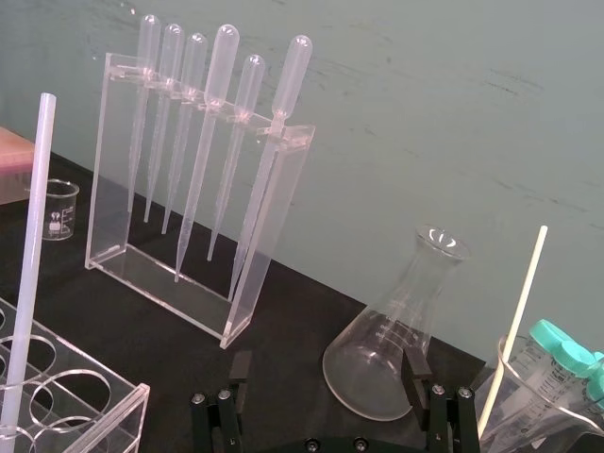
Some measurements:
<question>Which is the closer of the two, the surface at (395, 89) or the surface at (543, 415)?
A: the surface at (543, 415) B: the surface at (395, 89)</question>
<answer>A</answer>
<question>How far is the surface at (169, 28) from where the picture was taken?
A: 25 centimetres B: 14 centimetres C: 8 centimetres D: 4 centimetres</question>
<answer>A</answer>
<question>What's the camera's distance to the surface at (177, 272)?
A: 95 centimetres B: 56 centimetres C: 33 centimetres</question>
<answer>C</answer>
